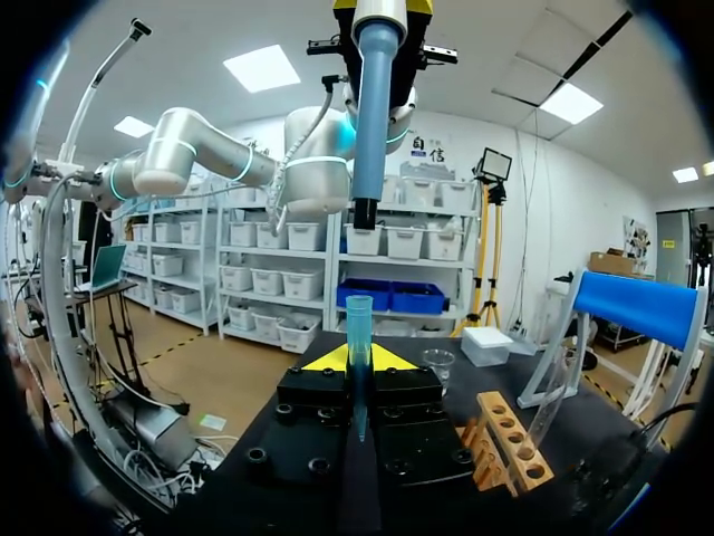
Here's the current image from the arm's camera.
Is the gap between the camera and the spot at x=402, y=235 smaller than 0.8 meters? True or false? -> false
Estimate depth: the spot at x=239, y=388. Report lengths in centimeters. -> 132.4 centimeters
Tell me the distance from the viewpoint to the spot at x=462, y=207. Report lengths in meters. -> 1.752 meters
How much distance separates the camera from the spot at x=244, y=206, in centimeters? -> 195.2 centimeters
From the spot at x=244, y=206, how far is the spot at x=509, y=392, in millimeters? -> 2250 millimeters
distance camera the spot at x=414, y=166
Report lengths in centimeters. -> 228.5 centimeters
